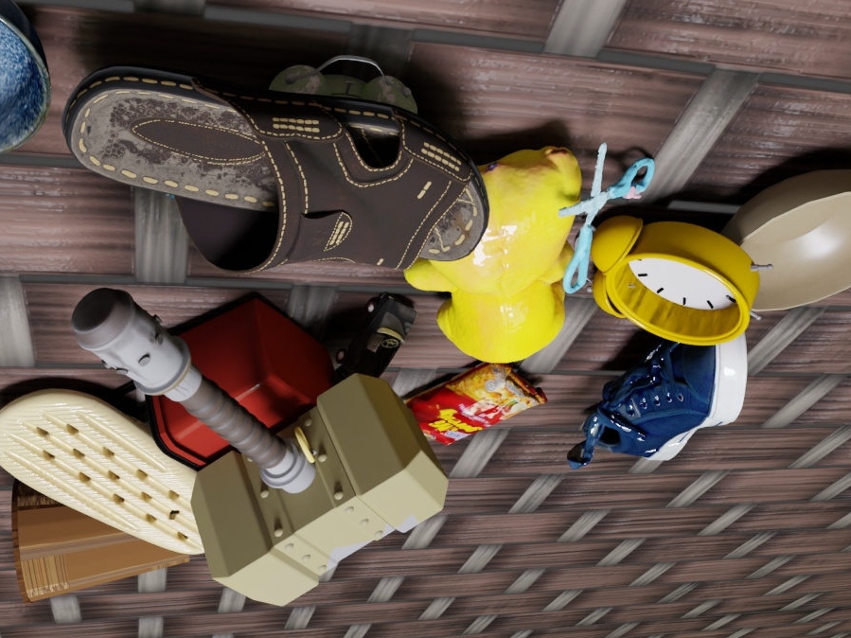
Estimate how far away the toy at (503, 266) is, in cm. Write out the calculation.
Opposite edges: (507, 154), (507, 363)
Physical size: about 15.8 cm
Apparent size = 363 - 154 = 209 px
Focal length: about 870 px
Depth = focal length * physical size / apparent size = 870 * 15.8 / 209 = 65.8 cm
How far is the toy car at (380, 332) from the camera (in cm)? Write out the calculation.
Opposite edges: (388, 292), (335, 383)
Physical size: about 9.1 cm
Apparent size = sqrt((388 - 335)^2 + (383 - 292)^2) = 105 px
Depth = focal length * physical size / apparent size = 870 * 9.1 / 105 = 75.4 cm
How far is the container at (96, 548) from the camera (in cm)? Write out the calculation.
Opposite edges: (13, 484), (189, 560)
Physical size: about 20.6 cm
Apparent size = sqrt((189 - 13)^2 + (560 - 484)^2) = 192 px
Depth = focal length * physical size / apparent size = 870 * 20.6 / 192 = 93.3 cm
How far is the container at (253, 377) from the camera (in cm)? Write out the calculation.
Opposite edges: (150, 430), (321, 343)
Physical size: about 16.8 cm
Apparent size = sqrt((321 - 150)^2 + (430 - 343)^2) = 192 px
Depth = focal length * physical size / apparent size = 870 * 16.8 / 192 = 76.1 cm
